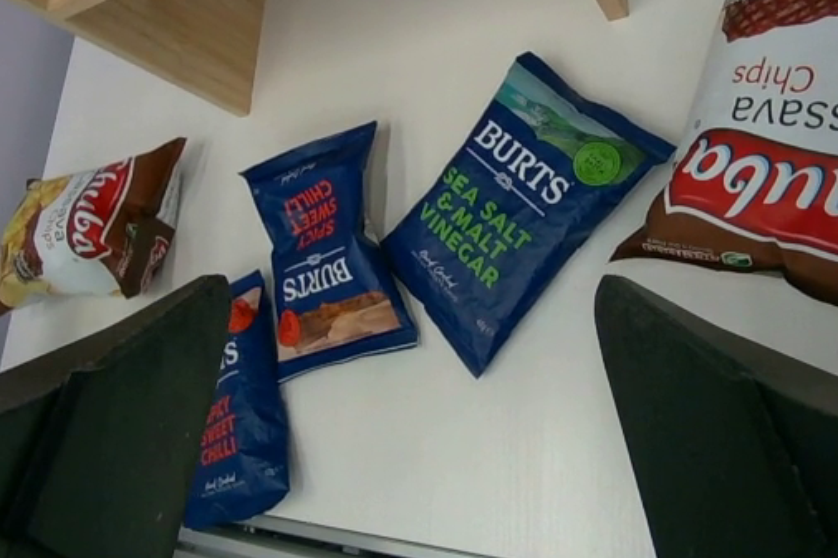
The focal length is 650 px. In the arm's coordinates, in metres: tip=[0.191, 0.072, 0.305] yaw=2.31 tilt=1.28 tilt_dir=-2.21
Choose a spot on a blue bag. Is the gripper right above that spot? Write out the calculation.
Blue bag: at (549, 163)
Spot straight below the gripper: (685, 381)
Error right in the image ~ -0.060 m
Error up in the image ~ 0.142 m
Image right, in the arm's axes = (cos(yaw), sin(yaw)) = (cos(2.31), sin(2.31)) = (-0.674, 0.739)
Image up, in the arm's axes = (-sin(yaw), cos(yaw)) = (-0.739, -0.674)
Move = error right * image right + error up * image up = -0.060 * (-0.674, 0.739) + 0.142 * (-0.739, -0.674) = (-0.064, -0.140) m
New position = tip + move = (0.191, 0.072) + (-0.064, -0.140) = (0.127, -0.068) m
Length of the move = sqrt((-0.064)**2 + (-0.140)**2) = 0.154 m
Lined up (within 0.02 m)? 0.154 >= 0.02, so no
